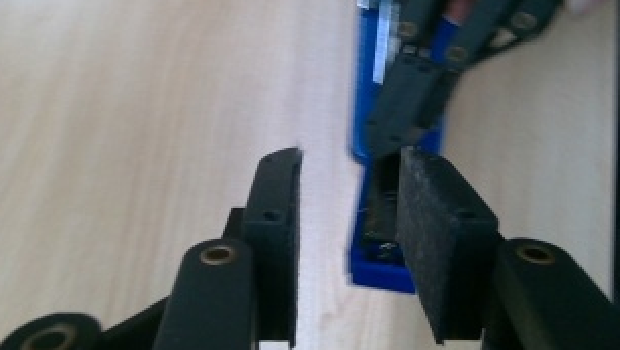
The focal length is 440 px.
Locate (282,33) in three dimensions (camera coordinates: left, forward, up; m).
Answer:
(0.017, 0.268, 0.087)

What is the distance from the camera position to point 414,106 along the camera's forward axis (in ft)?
0.53

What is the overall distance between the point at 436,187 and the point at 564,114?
18.8cm

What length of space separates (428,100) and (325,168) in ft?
0.32

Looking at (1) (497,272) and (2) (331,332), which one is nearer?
(1) (497,272)

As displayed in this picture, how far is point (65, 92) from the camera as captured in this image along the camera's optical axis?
285 millimetres

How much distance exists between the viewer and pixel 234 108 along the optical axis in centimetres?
26.4

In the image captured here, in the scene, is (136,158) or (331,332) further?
(136,158)

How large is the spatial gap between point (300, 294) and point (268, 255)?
0.17 m

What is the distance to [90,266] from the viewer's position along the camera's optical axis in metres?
0.26

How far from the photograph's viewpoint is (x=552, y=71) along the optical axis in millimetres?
238

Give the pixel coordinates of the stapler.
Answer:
(377, 255)

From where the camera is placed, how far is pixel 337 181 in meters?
0.25

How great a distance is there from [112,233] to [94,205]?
0.073 ft

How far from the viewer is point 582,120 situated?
0.23m

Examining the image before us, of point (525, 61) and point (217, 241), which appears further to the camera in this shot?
point (525, 61)

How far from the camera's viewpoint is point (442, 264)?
79mm

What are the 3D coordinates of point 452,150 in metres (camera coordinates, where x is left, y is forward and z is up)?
(-0.078, 0.240, 0.013)
